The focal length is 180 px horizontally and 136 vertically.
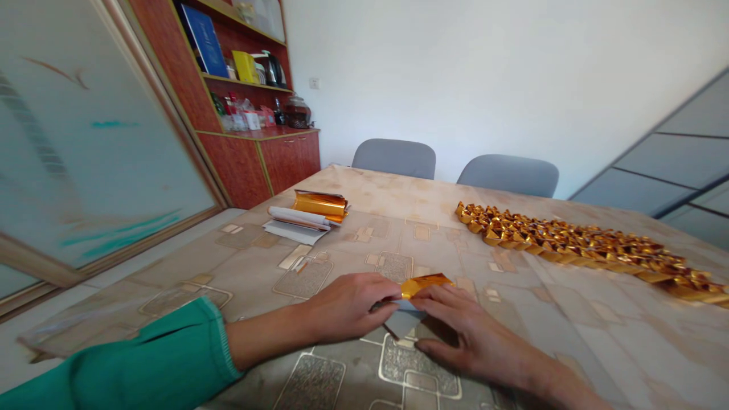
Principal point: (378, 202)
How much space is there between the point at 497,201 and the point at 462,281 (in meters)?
0.49

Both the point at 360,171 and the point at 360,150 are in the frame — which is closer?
the point at 360,171

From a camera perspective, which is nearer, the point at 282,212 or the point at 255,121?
the point at 282,212

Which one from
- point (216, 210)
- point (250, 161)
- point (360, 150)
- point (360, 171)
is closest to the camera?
point (360, 171)

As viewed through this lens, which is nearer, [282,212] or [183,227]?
[282,212]

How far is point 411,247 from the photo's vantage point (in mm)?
379

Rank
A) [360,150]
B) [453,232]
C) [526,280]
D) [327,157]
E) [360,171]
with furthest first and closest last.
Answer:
1. [327,157]
2. [360,150]
3. [360,171]
4. [453,232]
5. [526,280]

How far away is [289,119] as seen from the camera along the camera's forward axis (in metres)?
1.53

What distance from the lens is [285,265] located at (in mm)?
304

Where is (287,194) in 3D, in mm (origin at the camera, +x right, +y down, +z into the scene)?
(-266, -33, 526)

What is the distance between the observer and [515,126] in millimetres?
1552

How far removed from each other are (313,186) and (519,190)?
85.9 cm

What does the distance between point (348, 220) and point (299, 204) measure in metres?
0.13

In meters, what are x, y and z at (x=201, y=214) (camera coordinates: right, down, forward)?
(-1.299, 0.121, 1.315)

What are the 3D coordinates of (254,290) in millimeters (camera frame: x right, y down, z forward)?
(-179, 170, 260)

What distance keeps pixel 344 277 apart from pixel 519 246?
0.40m

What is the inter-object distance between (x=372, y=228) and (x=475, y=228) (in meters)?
0.26

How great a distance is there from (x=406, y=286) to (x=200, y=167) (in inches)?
64.73

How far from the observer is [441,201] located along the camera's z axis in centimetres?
60.6

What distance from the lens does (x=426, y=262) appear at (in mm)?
345

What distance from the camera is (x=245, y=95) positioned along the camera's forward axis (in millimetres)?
1270

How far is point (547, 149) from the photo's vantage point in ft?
5.35

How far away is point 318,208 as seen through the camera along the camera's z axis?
0.44 metres
